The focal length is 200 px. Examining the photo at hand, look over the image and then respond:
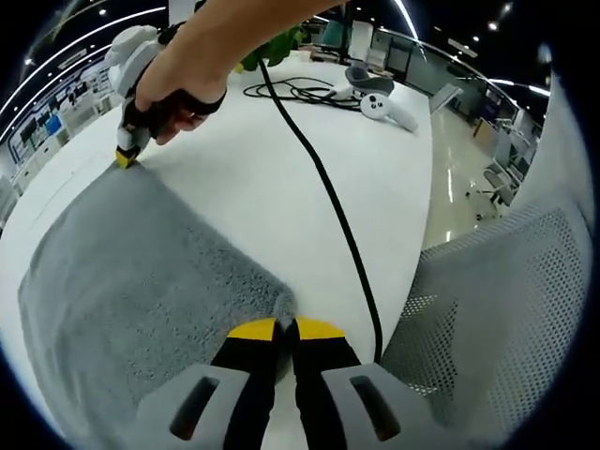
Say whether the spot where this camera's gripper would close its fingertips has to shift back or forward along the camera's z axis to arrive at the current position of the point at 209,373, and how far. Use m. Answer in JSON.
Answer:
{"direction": "back", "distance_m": 0.072}

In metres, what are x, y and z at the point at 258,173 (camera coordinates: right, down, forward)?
(-0.040, -0.061, 0.213)

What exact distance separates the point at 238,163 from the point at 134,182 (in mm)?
139

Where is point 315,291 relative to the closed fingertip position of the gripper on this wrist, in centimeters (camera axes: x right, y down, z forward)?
(1.8, -0.5, 1.7)

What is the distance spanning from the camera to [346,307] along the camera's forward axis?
0.135 metres

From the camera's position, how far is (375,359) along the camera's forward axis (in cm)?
11.1

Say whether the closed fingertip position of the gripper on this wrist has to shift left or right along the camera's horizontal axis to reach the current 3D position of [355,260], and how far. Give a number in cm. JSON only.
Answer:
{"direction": "right", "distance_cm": 5.3}

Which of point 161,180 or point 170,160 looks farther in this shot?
point 170,160

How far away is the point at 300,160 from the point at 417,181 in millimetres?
169

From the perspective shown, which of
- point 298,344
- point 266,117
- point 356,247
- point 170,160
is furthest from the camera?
point 266,117

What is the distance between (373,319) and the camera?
130 mm

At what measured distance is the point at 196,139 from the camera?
0.256 metres

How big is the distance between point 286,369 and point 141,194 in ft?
0.722

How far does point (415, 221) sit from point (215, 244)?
0.203m

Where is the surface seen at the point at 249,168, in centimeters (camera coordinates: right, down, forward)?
(-5.1, -7.0, 21.8)

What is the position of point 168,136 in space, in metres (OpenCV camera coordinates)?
(-0.143, -0.105, 0.175)

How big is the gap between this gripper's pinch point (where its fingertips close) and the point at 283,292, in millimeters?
12

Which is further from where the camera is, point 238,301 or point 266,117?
point 266,117

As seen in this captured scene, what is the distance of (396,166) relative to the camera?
0.253 metres

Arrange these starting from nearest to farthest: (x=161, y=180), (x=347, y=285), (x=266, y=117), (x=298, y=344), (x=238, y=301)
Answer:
1. (x=298, y=344)
2. (x=238, y=301)
3. (x=347, y=285)
4. (x=161, y=180)
5. (x=266, y=117)

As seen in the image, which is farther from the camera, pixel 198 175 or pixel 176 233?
pixel 198 175

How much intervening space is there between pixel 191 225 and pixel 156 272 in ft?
0.173

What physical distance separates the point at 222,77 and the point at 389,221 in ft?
0.671

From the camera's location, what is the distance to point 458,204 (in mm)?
1605

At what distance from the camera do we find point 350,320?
129mm

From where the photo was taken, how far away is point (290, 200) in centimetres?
19.2

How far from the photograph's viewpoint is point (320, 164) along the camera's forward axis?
0.233 metres
